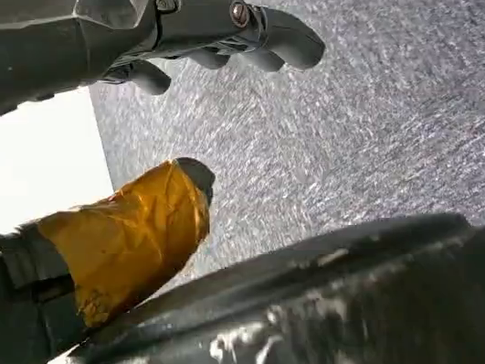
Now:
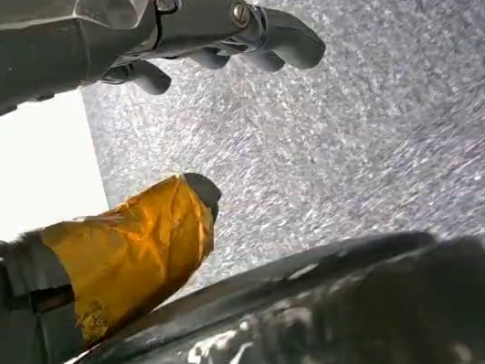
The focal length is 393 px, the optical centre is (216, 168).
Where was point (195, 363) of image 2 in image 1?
[218, 356]
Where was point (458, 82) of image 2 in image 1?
[471, 55]
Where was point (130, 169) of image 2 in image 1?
[132, 139]
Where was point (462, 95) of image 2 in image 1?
[475, 69]
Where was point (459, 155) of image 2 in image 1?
[469, 130]
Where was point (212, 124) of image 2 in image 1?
[216, 95]
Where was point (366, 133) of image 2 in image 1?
[374, 106]
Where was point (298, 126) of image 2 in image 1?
[303, 98]
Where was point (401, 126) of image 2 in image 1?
[410, 100]
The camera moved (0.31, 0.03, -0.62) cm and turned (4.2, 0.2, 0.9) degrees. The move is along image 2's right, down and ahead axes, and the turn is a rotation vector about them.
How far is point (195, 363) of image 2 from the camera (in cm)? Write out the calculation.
Same point in image 1: (218, 356)
Lens distortion: small
Corrected for the turn = (218, 356) rotated by (-4.2, -0.2, -0.9) degrees = (220, 393)
Parallax in y = 393 − 363 = 30 px
Pixels from centre = 393 − 168 = 225 px
Depth = (focal length × move down − pixels from centre × move ahead) / parallax = (393 × 0.03 − 225 × (-0.62)) / 30 = (11.79 − (-139.5)) / 30 = 151.29 / 30 = 5.0 cm
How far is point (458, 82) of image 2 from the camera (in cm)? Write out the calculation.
Same point in image 1: (471, 55)
Lens distortion: small
Corrected for the turn = (471, 55) rotated by (-4.2, -0.2, -0.9) degrees = (463, 82)
Parallax in x = 463 − 458 = 5 px, too small to triangulate
Depth ≈ 49.6 cm
